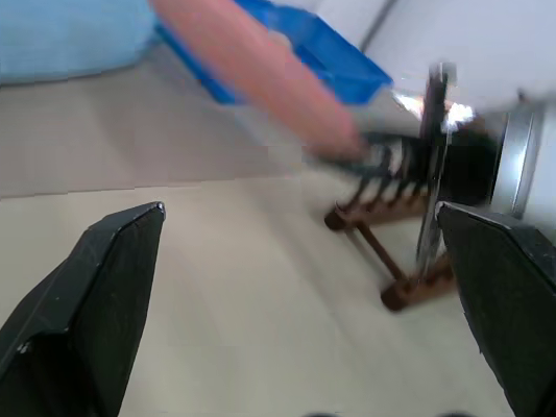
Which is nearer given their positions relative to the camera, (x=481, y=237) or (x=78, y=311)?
(x=78, y=311)

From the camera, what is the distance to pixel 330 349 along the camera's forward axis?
307 millimetres

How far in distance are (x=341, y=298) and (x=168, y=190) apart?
0.570 ft

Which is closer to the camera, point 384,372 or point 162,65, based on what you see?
point 384,372

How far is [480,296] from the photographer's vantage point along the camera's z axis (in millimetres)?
85

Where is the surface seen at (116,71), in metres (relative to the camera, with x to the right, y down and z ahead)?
(-0.180, -0.153, 0.449)

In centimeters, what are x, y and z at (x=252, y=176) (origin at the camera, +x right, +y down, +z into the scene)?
(-2.6, -3.2, 42.0)

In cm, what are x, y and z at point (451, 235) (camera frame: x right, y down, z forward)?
(4.1, 0.6, 9.9)

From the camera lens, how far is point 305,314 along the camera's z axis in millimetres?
321

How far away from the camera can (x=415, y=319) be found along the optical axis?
0.376 m

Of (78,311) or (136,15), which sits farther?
(136,15)

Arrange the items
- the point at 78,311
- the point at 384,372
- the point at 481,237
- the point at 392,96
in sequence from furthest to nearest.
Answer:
the point at 392,96, the point at 384,372, the point at 481,237, the point at 78,311

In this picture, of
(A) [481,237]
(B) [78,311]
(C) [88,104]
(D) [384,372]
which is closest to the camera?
(B) [78,311]

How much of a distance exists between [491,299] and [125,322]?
69 mm

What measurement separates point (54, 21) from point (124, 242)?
1.300ft

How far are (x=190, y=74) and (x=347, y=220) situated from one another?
0.918 ft

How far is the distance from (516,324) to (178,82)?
1.583ft

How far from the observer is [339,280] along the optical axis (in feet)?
1.203

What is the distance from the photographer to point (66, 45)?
37.3cm

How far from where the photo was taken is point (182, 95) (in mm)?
477

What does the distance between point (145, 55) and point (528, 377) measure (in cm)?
52.6

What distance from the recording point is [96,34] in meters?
0.403

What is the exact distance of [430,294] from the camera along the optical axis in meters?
0.387
